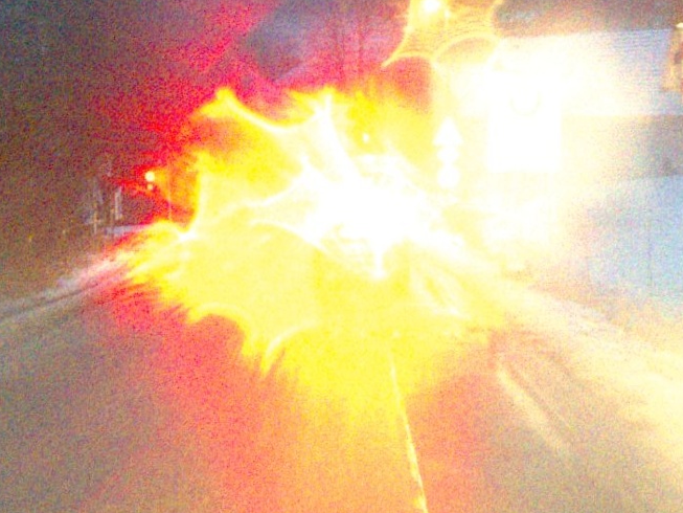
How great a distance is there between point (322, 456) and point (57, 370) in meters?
6.85

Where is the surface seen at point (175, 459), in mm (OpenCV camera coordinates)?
(-999, 1154, 10224)

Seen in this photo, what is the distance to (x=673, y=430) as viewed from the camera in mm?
10804

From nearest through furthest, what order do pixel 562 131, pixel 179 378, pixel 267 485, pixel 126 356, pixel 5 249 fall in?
pixel 267 485 < pixel 179 378 < pixel 126 356 < pixel 562 131 < pixel 5 249

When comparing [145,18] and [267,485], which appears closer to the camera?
[267,485]

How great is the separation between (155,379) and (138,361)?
1825 mm

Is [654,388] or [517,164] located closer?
[654,388]

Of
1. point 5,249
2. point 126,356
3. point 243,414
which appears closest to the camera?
point 243,414

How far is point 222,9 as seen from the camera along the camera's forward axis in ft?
256

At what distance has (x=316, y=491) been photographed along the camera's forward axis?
29.4 feet

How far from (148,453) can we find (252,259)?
15.4 meters

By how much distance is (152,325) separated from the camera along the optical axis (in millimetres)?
21255

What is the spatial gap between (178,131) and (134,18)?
134 inches

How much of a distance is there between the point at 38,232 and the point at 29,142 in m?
10.7

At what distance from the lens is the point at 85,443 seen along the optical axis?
1101 cm

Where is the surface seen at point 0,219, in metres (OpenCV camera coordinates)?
(-7.12, -0.75, 35.51)

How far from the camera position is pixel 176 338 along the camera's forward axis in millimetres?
18965

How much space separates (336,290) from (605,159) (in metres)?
5.75

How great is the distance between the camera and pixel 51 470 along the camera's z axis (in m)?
10.1

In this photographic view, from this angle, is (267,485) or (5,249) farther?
(5,249)

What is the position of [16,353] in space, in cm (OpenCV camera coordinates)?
(-363, 102, 1900)

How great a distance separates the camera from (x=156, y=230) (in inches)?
3134

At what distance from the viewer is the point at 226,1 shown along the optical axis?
258 ft
